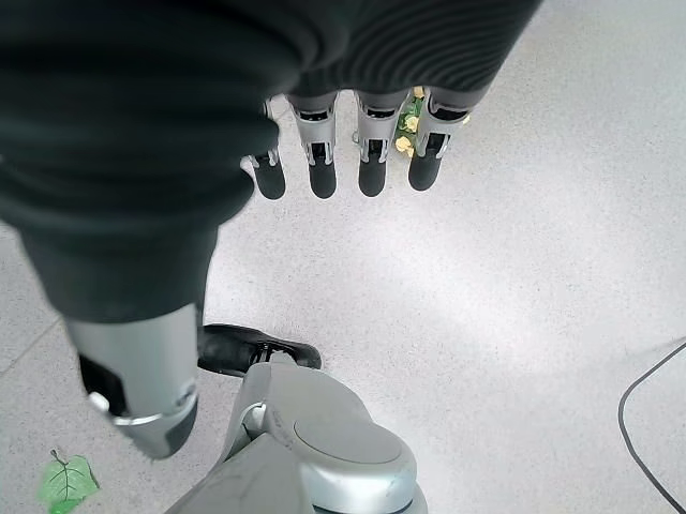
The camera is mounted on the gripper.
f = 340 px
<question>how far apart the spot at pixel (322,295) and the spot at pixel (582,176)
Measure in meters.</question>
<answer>0.498 m</answer>
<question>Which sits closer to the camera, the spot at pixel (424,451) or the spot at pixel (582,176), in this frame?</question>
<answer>the spot at pixel (424,451)</answer>
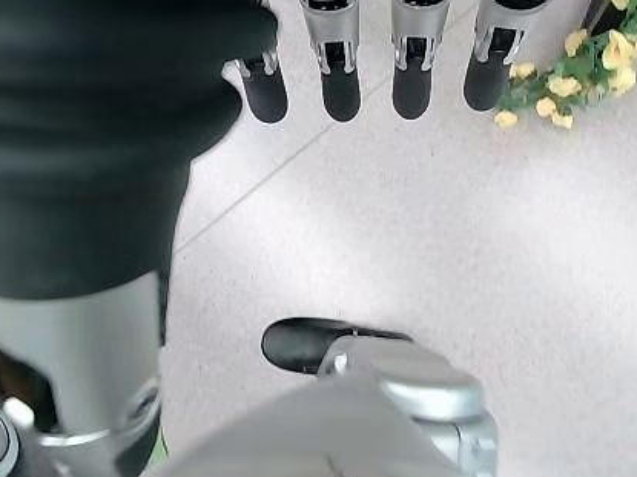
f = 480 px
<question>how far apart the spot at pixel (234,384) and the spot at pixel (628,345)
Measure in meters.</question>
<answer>0.485 m</answer>
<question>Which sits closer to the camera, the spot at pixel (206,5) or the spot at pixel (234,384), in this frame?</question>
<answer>the spot at pixel (206,5)</answer>
